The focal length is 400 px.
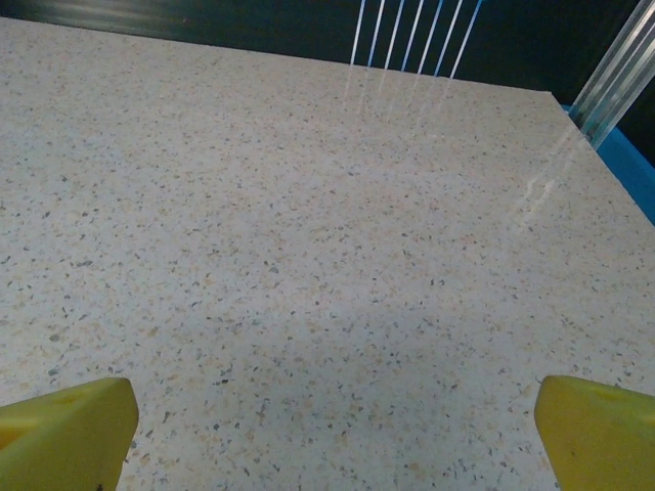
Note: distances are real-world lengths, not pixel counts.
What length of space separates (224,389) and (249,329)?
3.2 cm

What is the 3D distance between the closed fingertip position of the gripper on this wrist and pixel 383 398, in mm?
107

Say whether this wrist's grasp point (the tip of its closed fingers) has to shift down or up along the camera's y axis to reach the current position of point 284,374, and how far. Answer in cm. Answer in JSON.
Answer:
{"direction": "down", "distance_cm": 2.5}

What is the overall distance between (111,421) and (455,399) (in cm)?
16.0

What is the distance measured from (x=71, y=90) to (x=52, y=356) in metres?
0.236

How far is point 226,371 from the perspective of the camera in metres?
0.188

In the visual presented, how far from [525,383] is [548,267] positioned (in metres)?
0.093

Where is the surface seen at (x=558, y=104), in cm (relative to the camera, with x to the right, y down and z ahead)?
(25.2, -15.9, 43.6)

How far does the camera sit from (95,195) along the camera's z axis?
0.247 metres

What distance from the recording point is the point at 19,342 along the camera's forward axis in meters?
0.182

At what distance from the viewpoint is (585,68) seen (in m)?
0.433

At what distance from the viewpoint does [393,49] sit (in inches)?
16.27

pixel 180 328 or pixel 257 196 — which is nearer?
pixel 180 328

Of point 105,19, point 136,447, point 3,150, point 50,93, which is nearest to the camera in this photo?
point 136,447

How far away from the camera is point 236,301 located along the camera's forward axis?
214mm

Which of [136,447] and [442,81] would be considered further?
[442,81]

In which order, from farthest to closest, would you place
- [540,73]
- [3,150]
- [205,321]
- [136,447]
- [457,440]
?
[540,73] > [3,150] > [205,321] > [457,440] > [136,447]

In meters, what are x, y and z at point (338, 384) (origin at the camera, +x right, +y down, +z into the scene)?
(0.004, 0.065, 0.192)

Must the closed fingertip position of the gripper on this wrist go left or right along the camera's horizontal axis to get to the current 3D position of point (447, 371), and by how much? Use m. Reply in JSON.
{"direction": "right", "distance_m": 0.060}

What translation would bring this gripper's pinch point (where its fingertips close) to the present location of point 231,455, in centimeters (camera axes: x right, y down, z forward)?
(-4.2, 5.1, 7.2)

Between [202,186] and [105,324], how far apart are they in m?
0.110

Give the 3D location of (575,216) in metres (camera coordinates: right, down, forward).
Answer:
(0.191, -0.026, 0.308)

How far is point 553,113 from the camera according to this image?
1.377 feet

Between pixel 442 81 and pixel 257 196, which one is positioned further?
pixel 442 81

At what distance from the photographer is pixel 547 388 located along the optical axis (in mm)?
90

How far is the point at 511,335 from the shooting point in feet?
0.741

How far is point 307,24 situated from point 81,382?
36.7cm
